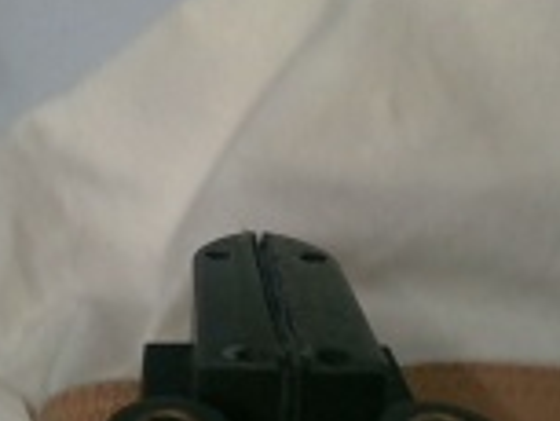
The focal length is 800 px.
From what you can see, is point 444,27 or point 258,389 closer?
point 258,389

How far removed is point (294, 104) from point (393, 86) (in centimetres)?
2.0

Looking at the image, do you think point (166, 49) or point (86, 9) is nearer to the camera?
point (166, 49)

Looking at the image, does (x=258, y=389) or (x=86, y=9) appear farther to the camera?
(x=86, y=9)

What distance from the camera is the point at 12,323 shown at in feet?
0.448

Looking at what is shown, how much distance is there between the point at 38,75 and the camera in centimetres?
19.2

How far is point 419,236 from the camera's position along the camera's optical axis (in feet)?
0.463

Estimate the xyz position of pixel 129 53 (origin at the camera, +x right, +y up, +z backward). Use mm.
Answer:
(-33, 34, -170)

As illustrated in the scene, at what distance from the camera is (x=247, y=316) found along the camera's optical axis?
0.299 ft

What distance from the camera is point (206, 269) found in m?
0.110

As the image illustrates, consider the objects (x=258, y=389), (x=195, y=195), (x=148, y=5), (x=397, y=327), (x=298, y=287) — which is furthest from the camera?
(x=148, y=5)

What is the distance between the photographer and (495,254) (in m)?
0.144

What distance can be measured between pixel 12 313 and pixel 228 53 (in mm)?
70

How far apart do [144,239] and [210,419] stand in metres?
0.082

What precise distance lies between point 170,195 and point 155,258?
15mm

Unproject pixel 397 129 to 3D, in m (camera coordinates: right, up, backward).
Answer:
(0.022, 0.015, -0.157)

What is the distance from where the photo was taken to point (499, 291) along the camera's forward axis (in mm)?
141

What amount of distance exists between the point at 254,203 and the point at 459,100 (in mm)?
45

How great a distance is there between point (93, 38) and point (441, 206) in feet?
0.327

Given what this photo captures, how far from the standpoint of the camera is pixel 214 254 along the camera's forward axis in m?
0.121

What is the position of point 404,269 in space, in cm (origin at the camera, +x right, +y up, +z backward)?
(2.1, -1.0, -14.1)

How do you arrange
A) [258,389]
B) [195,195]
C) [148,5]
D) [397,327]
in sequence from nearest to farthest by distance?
[258,389] → [397,327] → [195,195] → [148,5]

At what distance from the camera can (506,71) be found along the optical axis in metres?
0.161
